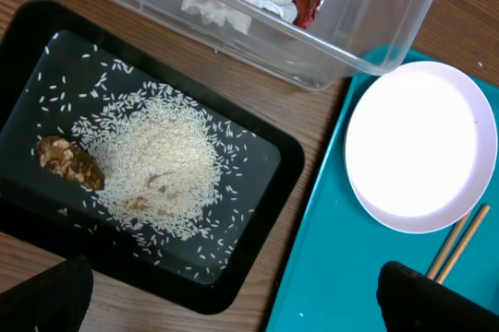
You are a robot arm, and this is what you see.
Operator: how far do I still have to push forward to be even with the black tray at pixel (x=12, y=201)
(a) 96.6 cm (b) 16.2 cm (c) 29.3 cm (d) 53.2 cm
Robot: (b)
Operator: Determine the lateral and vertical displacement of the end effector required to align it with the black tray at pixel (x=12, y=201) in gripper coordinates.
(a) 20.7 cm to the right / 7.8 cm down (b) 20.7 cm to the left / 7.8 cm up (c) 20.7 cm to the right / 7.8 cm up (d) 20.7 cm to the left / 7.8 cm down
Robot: (d)
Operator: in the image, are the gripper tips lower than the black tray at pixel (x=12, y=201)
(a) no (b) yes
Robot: (b)
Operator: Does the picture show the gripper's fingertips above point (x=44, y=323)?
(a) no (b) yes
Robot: (b)
